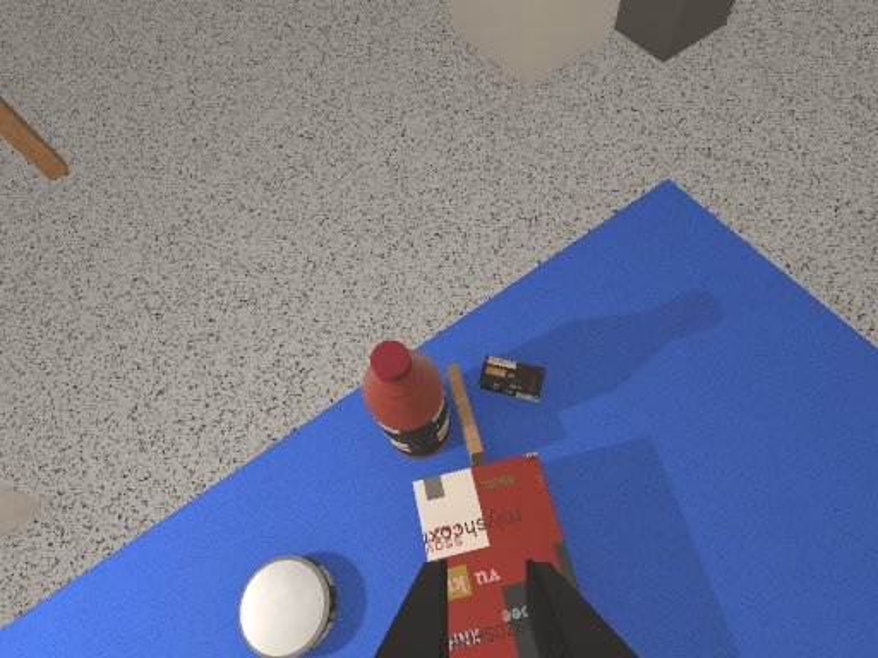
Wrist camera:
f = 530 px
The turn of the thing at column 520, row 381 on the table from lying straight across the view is 15°.
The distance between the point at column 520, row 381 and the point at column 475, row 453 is 4.4 inches.
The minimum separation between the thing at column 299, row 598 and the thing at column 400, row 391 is 5.2 inches.
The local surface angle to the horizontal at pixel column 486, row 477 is 0°.
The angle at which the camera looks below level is 64°.
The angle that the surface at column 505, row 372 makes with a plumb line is 90°.
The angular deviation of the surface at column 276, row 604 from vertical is 90°.
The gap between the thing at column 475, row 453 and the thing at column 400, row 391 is 0.3 inches.
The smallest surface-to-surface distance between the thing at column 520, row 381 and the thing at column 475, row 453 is 0.7 inches.
